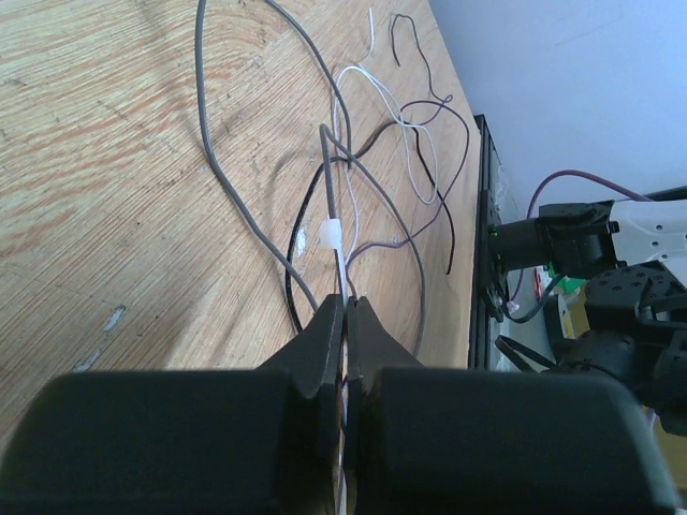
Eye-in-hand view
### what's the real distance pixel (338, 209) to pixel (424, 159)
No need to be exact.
About 20 cm.

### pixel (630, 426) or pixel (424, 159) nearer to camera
Pixel (630, 426).

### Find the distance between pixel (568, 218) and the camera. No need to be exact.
About 48 cm.

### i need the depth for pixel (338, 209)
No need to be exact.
About 26 cm.

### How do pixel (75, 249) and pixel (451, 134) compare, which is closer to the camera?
Pixel (75, 249).

